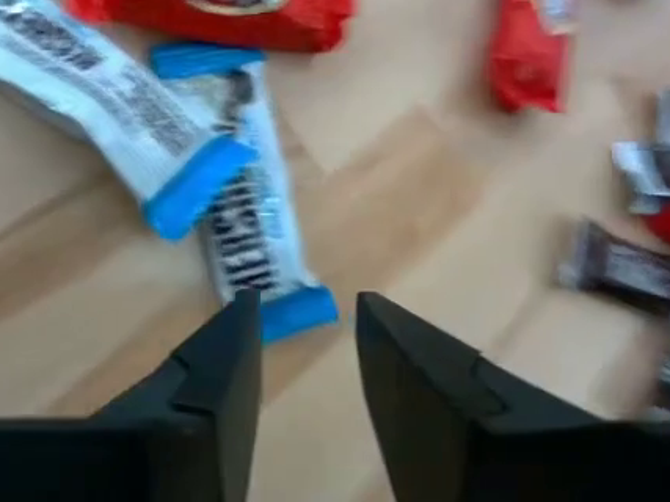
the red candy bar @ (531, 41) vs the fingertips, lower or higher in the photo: higher
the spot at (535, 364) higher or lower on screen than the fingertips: lower
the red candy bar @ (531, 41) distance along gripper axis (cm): 10
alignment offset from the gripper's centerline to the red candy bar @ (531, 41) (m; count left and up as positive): [-0.09, 0.06]
